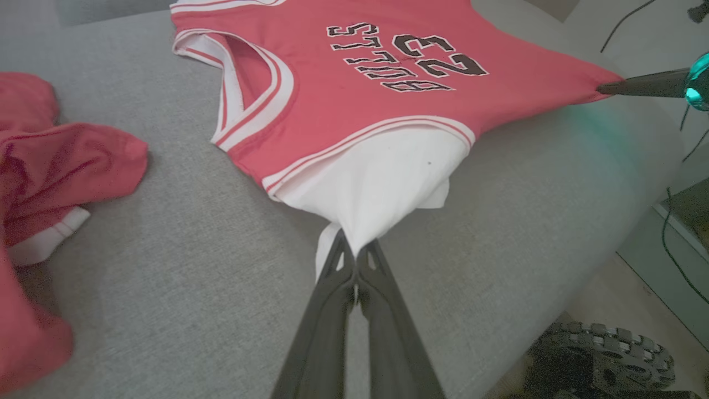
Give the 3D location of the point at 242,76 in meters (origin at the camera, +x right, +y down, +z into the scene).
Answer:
(-0.097, -0.116, 0.230)

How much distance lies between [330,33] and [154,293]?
0.976ft

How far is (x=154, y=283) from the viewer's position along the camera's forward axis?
0.155 metres

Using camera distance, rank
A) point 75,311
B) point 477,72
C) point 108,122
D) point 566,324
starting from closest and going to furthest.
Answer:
point 75,311
point 108,122
point 477,72
point 566,324

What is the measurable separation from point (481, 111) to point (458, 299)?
0.509ft

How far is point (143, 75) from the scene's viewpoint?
226 millimetres

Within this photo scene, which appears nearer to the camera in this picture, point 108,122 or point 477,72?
point 108,122

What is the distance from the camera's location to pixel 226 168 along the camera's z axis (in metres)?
0.196

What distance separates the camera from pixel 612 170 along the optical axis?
0.325 m

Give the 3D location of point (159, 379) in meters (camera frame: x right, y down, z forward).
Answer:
(-0.104, 0.089, 0.138)

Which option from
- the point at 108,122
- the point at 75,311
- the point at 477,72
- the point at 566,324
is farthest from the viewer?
the point at 566,324

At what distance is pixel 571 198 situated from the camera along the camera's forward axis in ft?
0.915

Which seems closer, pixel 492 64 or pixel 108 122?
pixel 108 122

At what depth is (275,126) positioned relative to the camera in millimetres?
205

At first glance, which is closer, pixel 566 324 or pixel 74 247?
pixel 74 247

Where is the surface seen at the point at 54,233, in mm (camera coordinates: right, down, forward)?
(-171, 12, 146)

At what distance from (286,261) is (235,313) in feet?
0.138

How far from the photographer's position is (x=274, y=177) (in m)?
0.169

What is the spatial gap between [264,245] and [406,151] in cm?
10.8

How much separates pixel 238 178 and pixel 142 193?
6.1 centimetres

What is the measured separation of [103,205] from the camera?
6.56 inches

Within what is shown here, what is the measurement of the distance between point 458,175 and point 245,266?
0.627 ft

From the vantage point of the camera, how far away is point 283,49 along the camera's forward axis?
0.864ft
